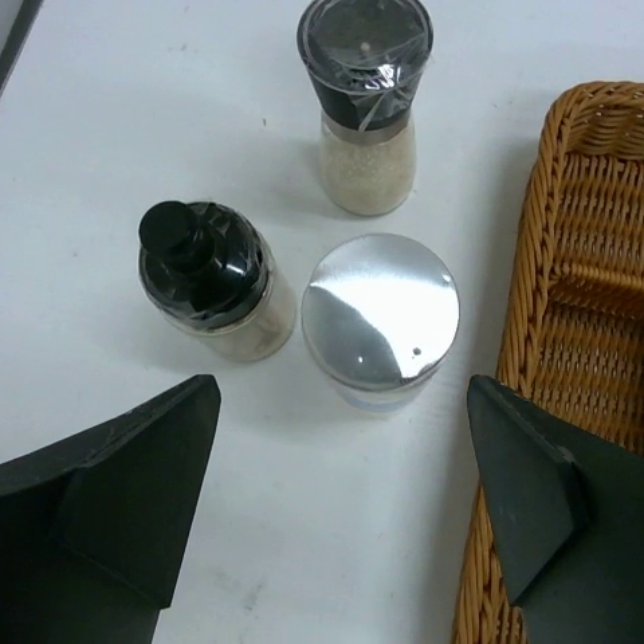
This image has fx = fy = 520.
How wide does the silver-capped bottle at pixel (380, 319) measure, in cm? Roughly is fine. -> Approximately 6 centimetres
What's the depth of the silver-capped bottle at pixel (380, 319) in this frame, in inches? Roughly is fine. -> Approximately 7 inches
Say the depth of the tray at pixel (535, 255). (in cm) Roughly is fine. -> Approximately 28 centimetres
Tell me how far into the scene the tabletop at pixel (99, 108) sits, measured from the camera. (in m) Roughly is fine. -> Approximately 0.39 metres
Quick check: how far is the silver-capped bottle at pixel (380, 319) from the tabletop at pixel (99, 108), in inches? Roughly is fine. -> Approximately 13 inches
